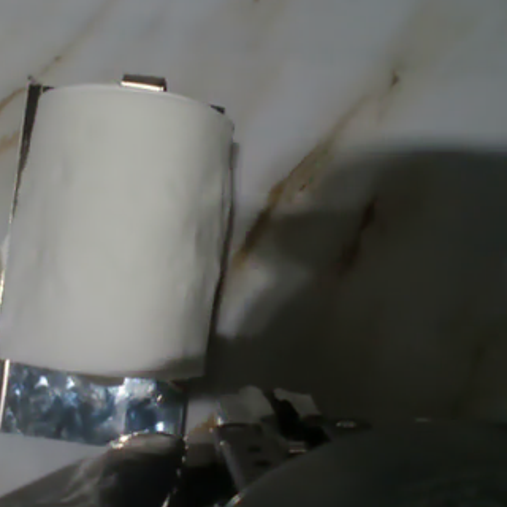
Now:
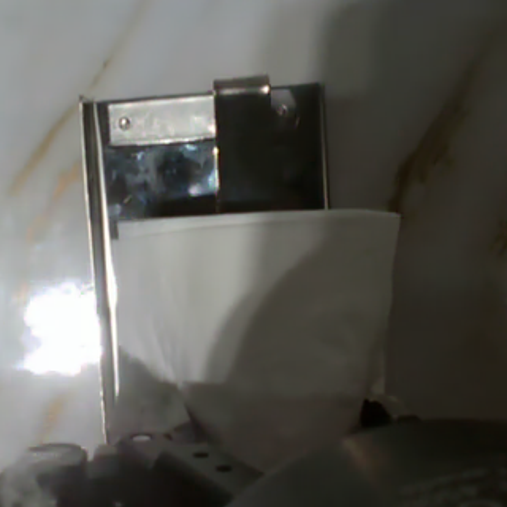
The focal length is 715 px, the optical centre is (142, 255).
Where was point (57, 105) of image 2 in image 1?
[10, 82]
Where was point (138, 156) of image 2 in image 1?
hidden
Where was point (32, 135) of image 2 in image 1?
out of view
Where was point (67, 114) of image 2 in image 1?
[17, 91]
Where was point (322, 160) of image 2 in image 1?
hidden
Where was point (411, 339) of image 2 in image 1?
[258, 328]
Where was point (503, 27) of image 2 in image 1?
[373, 95]
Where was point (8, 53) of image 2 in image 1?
out of view
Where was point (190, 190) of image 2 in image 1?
hidden
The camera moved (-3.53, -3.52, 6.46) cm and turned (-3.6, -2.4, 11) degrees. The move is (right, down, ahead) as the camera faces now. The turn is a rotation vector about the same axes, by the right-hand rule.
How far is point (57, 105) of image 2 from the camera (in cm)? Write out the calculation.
Same point in image 1: (10, 82)
Lens distortion: small
Without the rotation = (10, 82) rotated by (3.6, 2.4, -11) degrees = (4, 61)
Parallax in x = 4 - 57 = -53 px
Pixels from centre = 4 - 142 = -138 px
Depth = (focal length × move right - pixels from centre × move ahead) / parallax = (715 × (-3.53) - (-138) × 6.46) / (-53) = (-2523.95 - (-891.48)) / (-53) = -1632.47 / (-53) = 30.8 cm
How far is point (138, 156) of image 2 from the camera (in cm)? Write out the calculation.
Same point in image 1: hidden, so can't triangulate
Depth ≈ 30.4 cm
